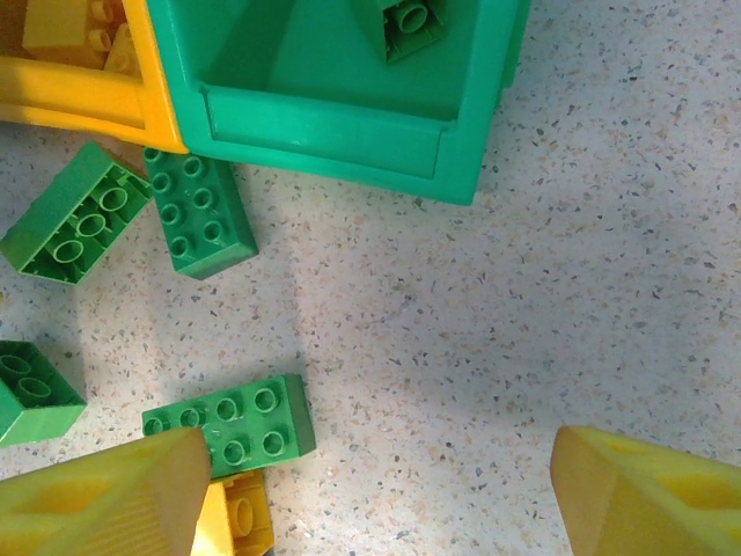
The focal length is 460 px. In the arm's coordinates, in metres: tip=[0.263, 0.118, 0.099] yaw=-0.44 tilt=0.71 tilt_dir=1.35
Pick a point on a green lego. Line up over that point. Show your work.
Green lego: at (256, 425)
Spot straight below the gripper: (420, 420)
Gap right in the picture ~ -0.061 m
Gap up in the picture ~ -0.001 m
Picture right, in the arm's axes = (cos(yaw), sin(yaw)) = (cos(-0.44), sin(-0.44)) = (0.905, -0.426)
Picture up, in the arm's axes = (-sin(yaw), cos(yaw)) = (0.426, 0.905)
Move = gap right * picture right + gap up * picture up = -0.061 * (0.905, -0.426) + (-0.001) * (0.426, 0.905) = (-0.056, 0.025) m
New position = tip + move = (0.263, 0.118) + (-0.056, 0.025) = (0.207, 0.143) m
Length of the move = sqrt((-0.056)**2 + 0.025**2) = 0.061 m
Lined up already (within 0.02 m)? 0.061 >= 0.02, so no
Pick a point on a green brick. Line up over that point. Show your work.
Green brick: at (39, 404)
Spot straight below the gripper: (420, 420)
Gap right in the picture ~ -0.163 m
Gap up in the picture ~ 0.006 m
Picture right, in the arm's axes = (cos(yaw), sin(yaw)) = (cos(-0.44), sin(-0.44)) = (0.905, -0.426)
Picture up, in the arm's axes = (-sin(yaw), cos(yaw)) = (0.426, 0.905)
Move = gap right * picture right + gap up * picture up = -0.163 * (0.905, -0.426) + 0.006 * (0.426, 0.905) = (-0.145, 0.075) m
New position = tip + move = (0.263, 0.118) + (-0.145, 0.075) = (0.118, 0.193) m
Length of the move = sqrt((-0.145)**2 + 0.075**2) = 0.163 m
Lined up already (within 0.02 m)? 0.163 >= 0.02, so no
